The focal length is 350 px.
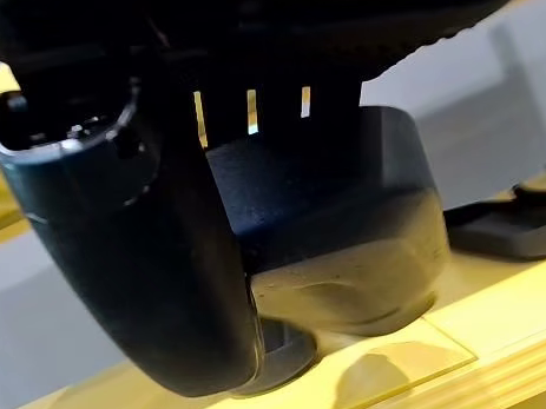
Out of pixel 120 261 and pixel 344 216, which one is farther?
pixel 344 216

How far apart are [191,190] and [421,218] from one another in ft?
0.193

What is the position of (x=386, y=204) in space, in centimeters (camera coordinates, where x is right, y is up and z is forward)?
(2.6, 0.0, 8.6)

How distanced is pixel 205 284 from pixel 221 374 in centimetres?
2.6

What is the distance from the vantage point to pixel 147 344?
0.235ft

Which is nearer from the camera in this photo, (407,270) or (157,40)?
(157,40)

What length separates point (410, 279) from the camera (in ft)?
0.361

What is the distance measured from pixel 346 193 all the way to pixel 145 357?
0.057 m

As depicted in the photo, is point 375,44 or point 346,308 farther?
point 346,308

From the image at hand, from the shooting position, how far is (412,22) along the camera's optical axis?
5.8 cm

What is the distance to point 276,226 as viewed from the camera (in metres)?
0.083

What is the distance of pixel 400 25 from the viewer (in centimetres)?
5.8

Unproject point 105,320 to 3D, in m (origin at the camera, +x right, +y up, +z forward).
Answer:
(-0.033, -0.023, 0.068)

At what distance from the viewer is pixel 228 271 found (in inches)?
2.97

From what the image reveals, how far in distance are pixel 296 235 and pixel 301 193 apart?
0.034 feet

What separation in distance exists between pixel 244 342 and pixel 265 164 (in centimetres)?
4.5

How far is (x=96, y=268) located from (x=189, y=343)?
0.086 feet

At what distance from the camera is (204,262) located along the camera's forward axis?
0.227 feet

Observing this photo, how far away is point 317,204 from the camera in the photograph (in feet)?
0.278

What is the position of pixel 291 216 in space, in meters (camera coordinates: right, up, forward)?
(0.004, -0.003, 0.084)

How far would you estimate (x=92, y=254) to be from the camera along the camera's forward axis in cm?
5.9
